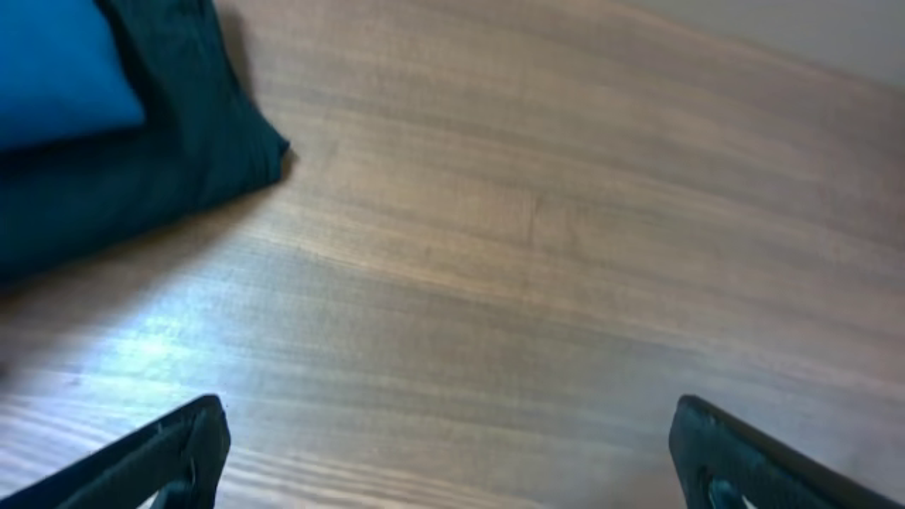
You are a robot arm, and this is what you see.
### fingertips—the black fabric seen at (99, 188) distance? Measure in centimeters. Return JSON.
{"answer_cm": 24.9}

